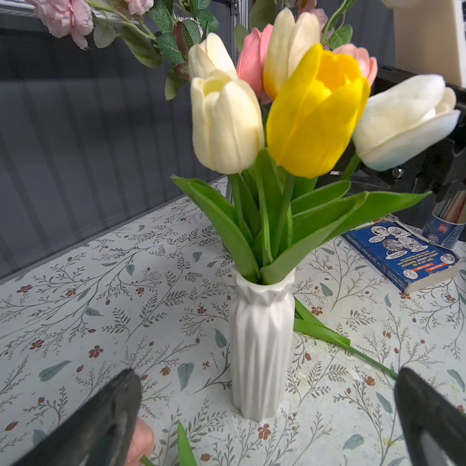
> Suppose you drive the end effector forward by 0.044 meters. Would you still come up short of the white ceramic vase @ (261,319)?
yep
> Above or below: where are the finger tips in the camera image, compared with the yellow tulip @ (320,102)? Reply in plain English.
In the camera image, the finger tips are below the yellow tulip @ (320,102).
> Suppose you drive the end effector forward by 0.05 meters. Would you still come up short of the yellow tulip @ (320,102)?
nope
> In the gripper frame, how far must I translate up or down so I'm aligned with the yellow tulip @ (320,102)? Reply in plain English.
Target offset 0.085 meters up.
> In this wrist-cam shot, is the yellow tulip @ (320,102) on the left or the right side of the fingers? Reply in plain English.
Right, judging by the image.
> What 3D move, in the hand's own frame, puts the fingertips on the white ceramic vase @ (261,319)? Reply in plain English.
You'd move 0.003 meters left, 0.062 meters down and 0.093 meters forward.
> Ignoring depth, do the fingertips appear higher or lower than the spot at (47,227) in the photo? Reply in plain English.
In the photo, the fingertips appear lower than the spot at (47,227).
